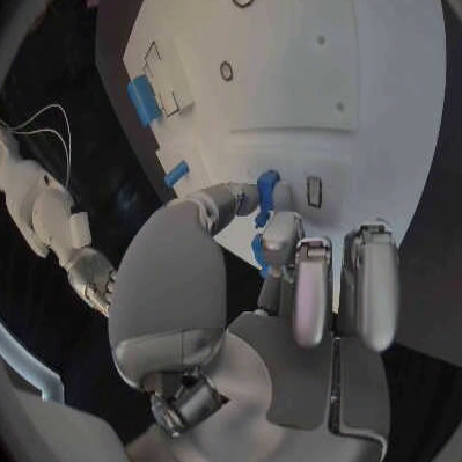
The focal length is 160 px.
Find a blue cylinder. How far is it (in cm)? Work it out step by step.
Pixel: (181, 168)
Edges: (165, 184), (187, 164)
Span in pixels = √((187 − 165)² + (184 − 164)²) = 30 px
Actual span ≈ 3.8 cm
Distance = focal length × actual span ÷ span in pixels = 160 × 3.8 ÷ 30 = 20.3 cm
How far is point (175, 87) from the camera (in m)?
0.132
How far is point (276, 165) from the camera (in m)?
0.130
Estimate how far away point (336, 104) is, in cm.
7.5
